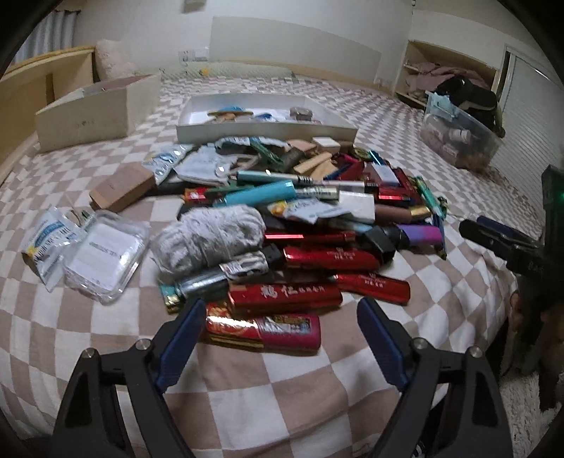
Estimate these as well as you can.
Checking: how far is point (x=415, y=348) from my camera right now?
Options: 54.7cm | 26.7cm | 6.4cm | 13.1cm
6.4cm
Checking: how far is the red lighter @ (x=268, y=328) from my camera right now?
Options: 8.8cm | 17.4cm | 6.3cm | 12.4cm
12.4cm
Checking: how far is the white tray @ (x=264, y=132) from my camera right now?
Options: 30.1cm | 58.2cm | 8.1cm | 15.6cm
30.1cm
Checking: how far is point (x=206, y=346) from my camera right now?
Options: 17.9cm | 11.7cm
11.7cm
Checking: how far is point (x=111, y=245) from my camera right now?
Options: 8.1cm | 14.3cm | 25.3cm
14.3cm
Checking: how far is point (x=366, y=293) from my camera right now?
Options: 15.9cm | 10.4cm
15.9cm
